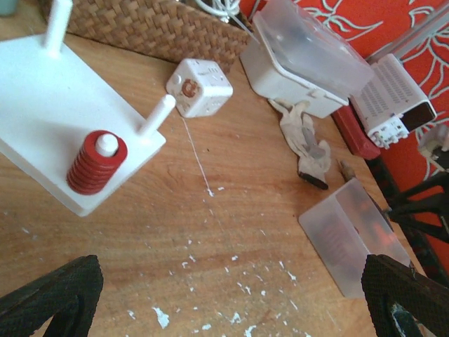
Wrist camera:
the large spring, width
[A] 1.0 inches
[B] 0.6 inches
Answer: [A]
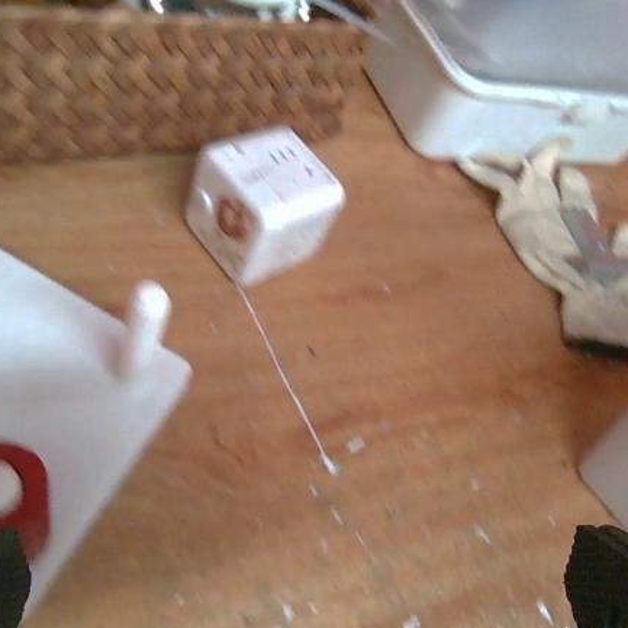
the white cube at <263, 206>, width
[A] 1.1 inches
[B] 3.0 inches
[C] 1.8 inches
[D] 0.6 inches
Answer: [B]
